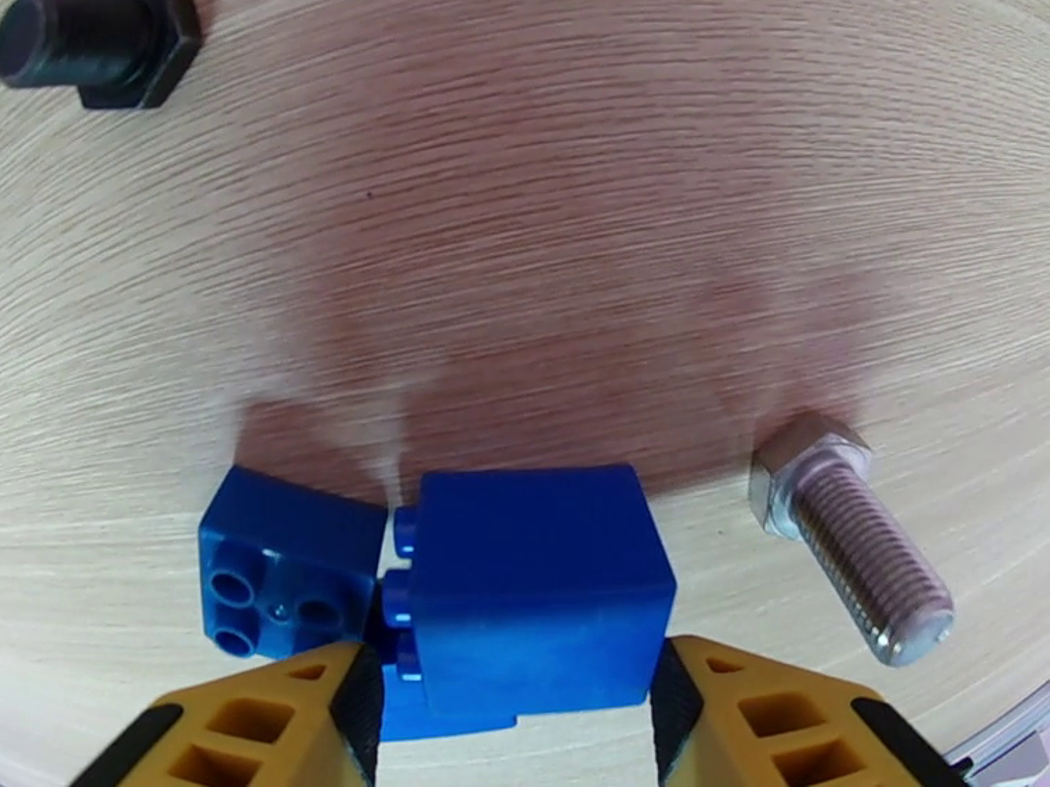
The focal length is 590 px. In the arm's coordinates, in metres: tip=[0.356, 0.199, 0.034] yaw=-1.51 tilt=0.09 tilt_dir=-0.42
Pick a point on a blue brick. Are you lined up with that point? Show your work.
Blue brick: pixel (532, 580)
Spot straight below the gripper: (521, 669)
Error right in the image ≈ 0.002 m
Error up in the image ≈ 0.022 m
Image right, in the arm's axes = (cos(yaw), sin(yaw)) = (cos(-1.51), sin(-1.51)) = (0.061, -0.998)
Image up, in the arm's axes = (-sin(yaw), cos(yaw)) = (0.998, 0.061)
Move = error right × image right + error up × image up = 0.002 × (0.061, -0.998) + 0.022 × (0.998, 0.061) = (0.022, -0.001) m
New position = tip + move = (0.356, 0.199) + (0.022, -0.001) = (0.378, 0.198) m
Length of the move = √(0.022² + (-0.001)²) = 0.022 m
Lined up (within 0.02 m)? 0.022 ≥ 0.02, so no
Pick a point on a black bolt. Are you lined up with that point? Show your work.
Black bolt: pixel (97, 27)
Spot straight below the gripper: (521, 669)
Error right in the image ≈ -0.052 m
Error up in the image ≈ 0.102 m
Image right, in the arm's axes = (cos(yaw), sin(yaw)) = (cos(-1.51), sin(-1.51)) = (0.061, -0.998)
Image up, in the arm's axes = (-sin(yaw), cos(yaw)) = (0.998, 0.061)
Move = error right × image right + error up × image up = -0.052 × (0.061, -0.998) + 0.102 × (0.998, 0.061) = (0.099, 0.058) m
New position = tip + move = (0.356, 0.199) + (0.099, 0.058) = (0.455, 0.257) m
Length of the move = √(0.099² + 0.058²) = 0.115 m
Lined up (within 0.02 m)? 0.115 ≥ 0.02, so no
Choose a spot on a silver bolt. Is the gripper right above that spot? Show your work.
Silver bolt: pixel (853, 538)
Spot straight below the gripper: (521, 669)
Error right in the image ≈ 0.055 m
Error up in the image ≈ 0.023 m
Image right, in the arm's axes = (cos(yaw), sin(yaw)) = (cos(-1.51), sin(-1.51)) = (0.061, -0.998)
Image up, in the arm's axes = (-sin(yaw), cos(yaw)) = (0.998, 0.061)
Move = error right × image right + error up × image up = 0.055 × (0.061, -0.998) + 0.023 × (0.998, 0.061) = (0.026, -0.053) m
New position = tip + move = (0.356, 0.199) + (0.026, -0.053) = (0.382, 0.146) m
Length of the move = √(0.026² + (-0.053)²) = 0.059 m
Lined up (within 0.02 m)? 0.059 ≥ 0.02, so no
